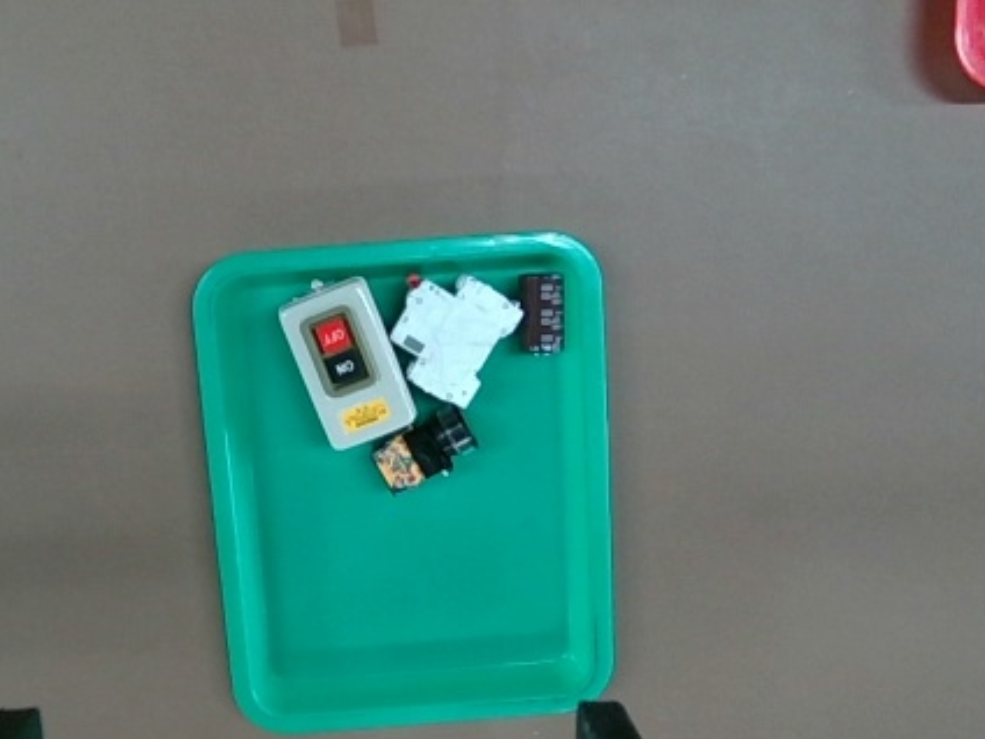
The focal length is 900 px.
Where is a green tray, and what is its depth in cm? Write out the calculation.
Position in the image: (412, 628)
Edge pixels: (393, 243), (429, 720)
Size in pixels = sqrt((429 - 393)^2 + (720 - 243)^2) = 478 px
Physical size: about 33.1 cm
Depth = focal length * physical size / size in pixels = 900 * 33.1 / 478 = 62.3 cm
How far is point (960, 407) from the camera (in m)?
0.62
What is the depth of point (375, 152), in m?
0.59
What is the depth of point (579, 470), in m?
0.62
